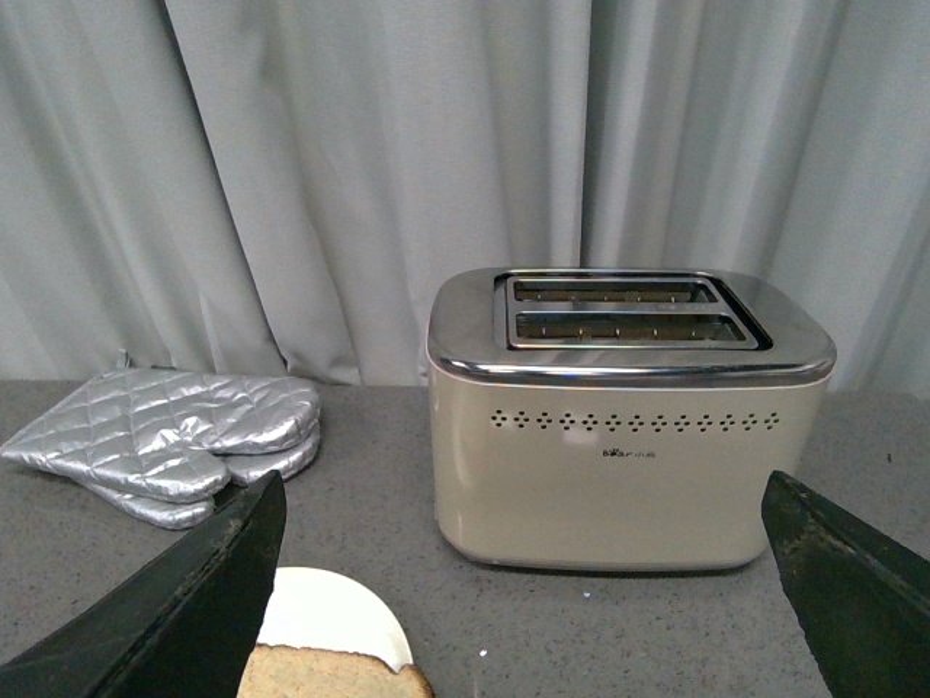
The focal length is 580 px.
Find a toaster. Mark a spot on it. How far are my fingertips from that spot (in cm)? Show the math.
Where the fingertips would meet: pixel (511, 485), depth ~ 10.0 cm
Toaster: pixel (618, 410), depth ~ 33.2 cm
Forward = object depth - fingertip depth = 33.2 - 10.0 = 23.2 cm
Right of the fingertips ~ 8.0 cm
Down from the fingertips ~ 0.9 cm
Distance = sqrt(forward**2 + right**2 + down**2) = sqrt(23.2**2 + 8.0**2 + 0.9**2) = 24.6 cm
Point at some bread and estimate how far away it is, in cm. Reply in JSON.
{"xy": [279, 672], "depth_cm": 34.2}
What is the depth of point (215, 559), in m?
0.076
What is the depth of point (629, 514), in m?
0.376
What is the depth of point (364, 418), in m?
0.585
